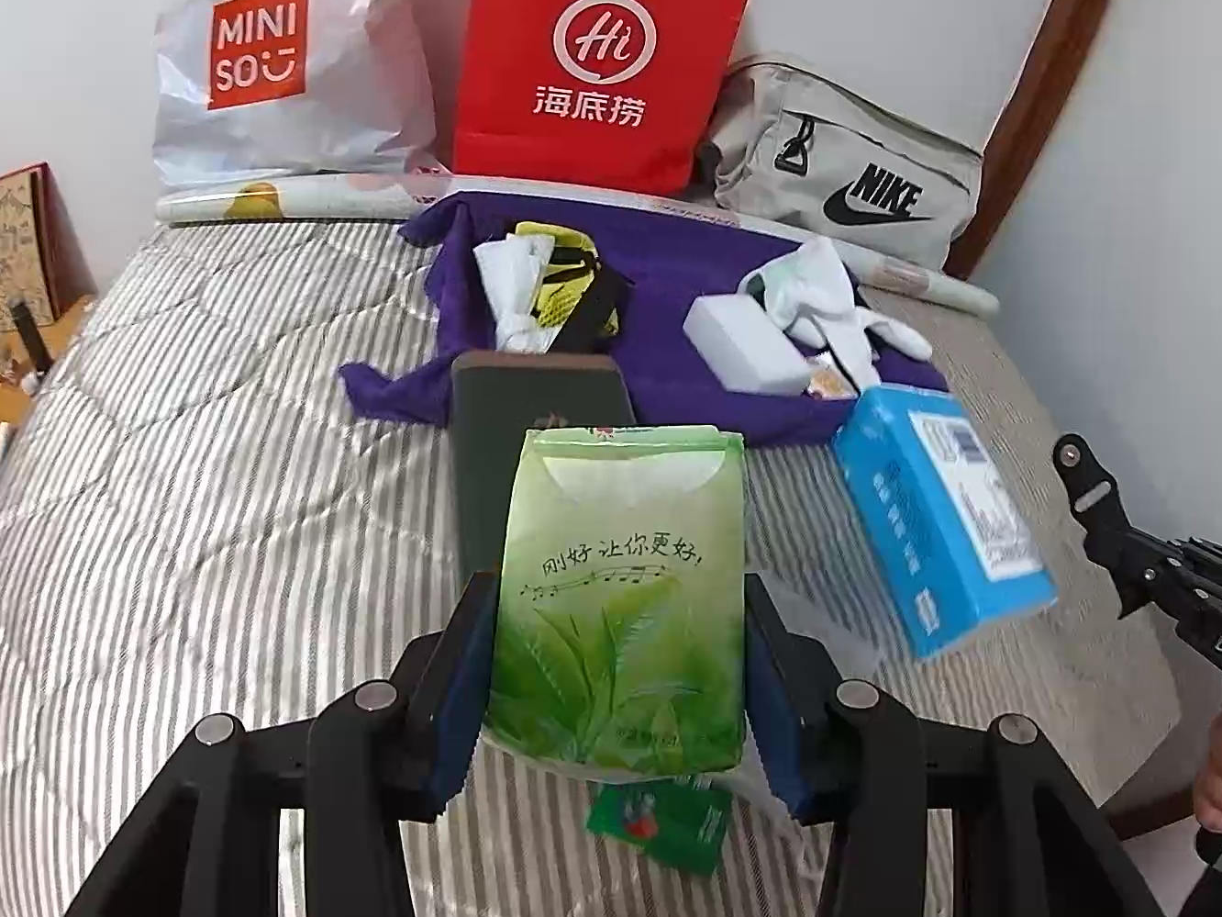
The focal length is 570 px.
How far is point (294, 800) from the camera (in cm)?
6.2
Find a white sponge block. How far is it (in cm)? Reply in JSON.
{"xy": [727, 330], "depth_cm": 34.5}
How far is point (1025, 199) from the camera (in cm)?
60.1
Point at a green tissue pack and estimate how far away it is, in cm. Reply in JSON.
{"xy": [621, 611], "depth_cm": 10.2}
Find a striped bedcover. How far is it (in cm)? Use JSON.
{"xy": [198, 537], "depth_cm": 21.0}
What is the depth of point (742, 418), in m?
0.309
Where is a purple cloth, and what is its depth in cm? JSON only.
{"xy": [677, 260], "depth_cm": 43.8}
